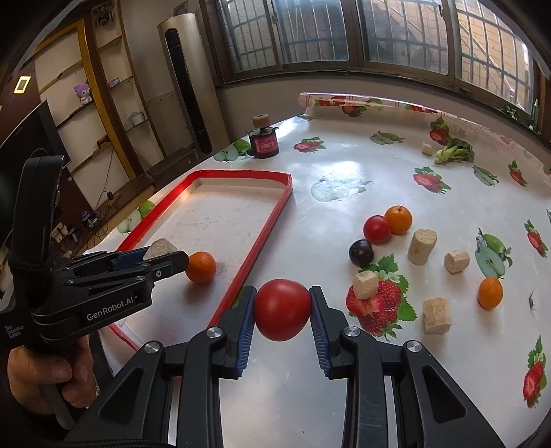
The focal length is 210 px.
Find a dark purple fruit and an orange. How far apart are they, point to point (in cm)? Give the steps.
Dark purple fruit: at (360, 252), depth ≈ 20.5 cm
Orange: at (201, 268), depth ≈ 21.2 cm
Gap across the image ≈ 16.6 cm
Depth gap = 21.2 - 20.5 = 0.7 cm
Straight-line distance = √(gap across the image² + depth gap²) = √(16.6² + 0.7²) = 16.6 cm
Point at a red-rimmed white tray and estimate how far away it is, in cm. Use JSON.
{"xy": [224, 213], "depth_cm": 30.8}
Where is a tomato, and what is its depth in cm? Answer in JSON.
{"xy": [282, 302], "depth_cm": 9.9}
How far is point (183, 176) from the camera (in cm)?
39.1
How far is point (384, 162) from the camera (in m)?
0.352
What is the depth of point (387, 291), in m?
0.190
